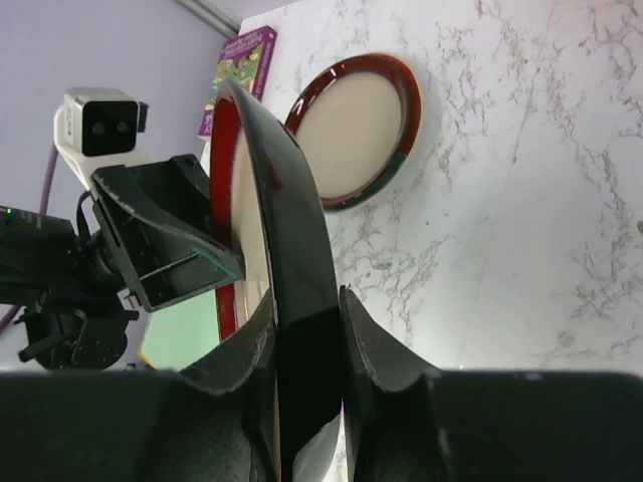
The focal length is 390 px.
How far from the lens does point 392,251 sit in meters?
0.45

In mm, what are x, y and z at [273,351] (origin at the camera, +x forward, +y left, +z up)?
(98, 11, -27)

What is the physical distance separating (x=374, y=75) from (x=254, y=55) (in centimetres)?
29.4

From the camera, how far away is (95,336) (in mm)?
330

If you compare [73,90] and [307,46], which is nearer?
[73,90]

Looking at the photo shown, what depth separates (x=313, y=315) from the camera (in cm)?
11.3

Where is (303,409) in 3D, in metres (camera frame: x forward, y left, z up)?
(0.106, 0.004, -0.045)

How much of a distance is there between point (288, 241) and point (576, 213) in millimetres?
328

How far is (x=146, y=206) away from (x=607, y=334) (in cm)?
35.8

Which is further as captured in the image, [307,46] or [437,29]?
[307,46]

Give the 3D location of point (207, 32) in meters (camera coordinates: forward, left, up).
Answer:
(0.789, 0.227, 0.424)

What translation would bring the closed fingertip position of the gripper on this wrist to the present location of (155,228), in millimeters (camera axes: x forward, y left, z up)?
(106, 105, 29)

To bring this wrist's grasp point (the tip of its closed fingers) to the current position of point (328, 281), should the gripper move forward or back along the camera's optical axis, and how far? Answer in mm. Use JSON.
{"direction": "back", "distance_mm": 29}

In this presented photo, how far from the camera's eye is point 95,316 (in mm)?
325

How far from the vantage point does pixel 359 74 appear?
19.97 inches

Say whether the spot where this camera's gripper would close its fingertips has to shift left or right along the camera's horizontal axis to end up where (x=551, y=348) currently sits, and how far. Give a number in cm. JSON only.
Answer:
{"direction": "right", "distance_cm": 19.9}

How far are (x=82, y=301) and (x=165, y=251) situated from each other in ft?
0.41

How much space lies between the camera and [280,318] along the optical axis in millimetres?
105

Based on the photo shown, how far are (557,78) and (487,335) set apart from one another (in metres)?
0.26

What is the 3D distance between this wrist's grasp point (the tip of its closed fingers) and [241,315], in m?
0.13

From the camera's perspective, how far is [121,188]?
248mm

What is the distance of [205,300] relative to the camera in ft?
2.17

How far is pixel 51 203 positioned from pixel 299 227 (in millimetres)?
701

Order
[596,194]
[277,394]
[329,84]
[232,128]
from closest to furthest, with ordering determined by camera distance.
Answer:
[277,394]
[232,128]
[596,194]
[329,84]

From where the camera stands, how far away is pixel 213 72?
2.676 ft

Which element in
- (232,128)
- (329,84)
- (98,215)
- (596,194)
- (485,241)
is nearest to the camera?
(232,128)
